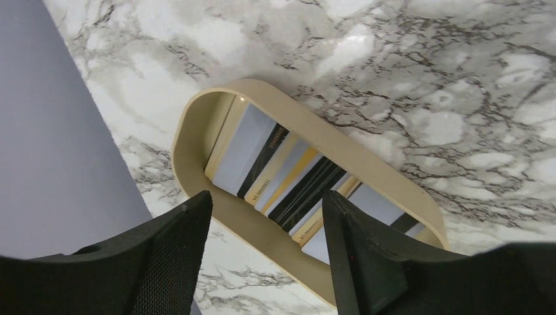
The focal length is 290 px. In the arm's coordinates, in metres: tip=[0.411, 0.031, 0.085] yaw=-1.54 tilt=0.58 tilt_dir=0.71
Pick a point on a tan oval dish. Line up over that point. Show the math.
Tan oval dish: pixel (254, 228)
Spot straight below the gripper: (298, 158)
Gap right in the image ≈ -0.031 m
Gap up in the image ≈ -0.059 m
Image right, in the arm's axes = (cos(yaw), sin(yaw)) = (cos(-1.54), sin(-1.54)) = (0.031, -1.000)
Image up, in the arm's axes = (-sin(yaw), cos(yaw)) = (1.000, 0.031)
Move = gap right × image right + gap up × image up = -0.031 × (0.031, -1.000) + (-0.059) × (1.000, 0.031) = (-0.060, 0.029) m
New position = tip + move = (0.411, 0.031) + (-0.060, 0.029) = (0.351, 0.060) m
Distance to move = √((-0.060)² + 0.029²) = 0.067 m
Already lined up (within 0.02 m)? 0.067 ≥ 0.02, so no
